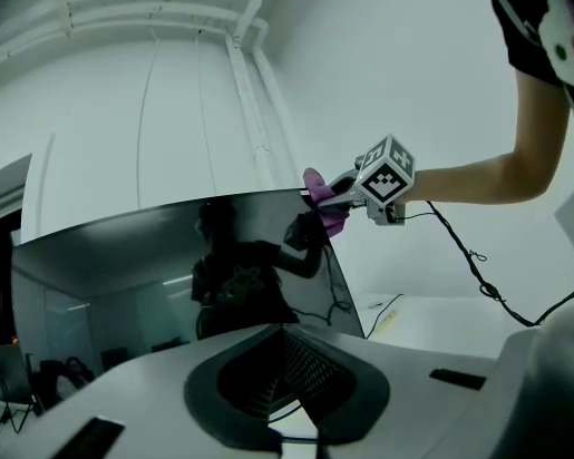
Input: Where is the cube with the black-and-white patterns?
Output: It is next to the top right corner of the dark glossy panel, in front of the person's forearm.
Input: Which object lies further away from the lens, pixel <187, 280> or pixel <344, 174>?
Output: pixel <344, 174>
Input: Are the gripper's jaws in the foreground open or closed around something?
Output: Open, holding nothing
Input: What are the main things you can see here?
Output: Dark glossy panel, person's arm, patterned cube, cables, pipes, white walls
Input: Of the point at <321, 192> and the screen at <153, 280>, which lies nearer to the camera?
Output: screen
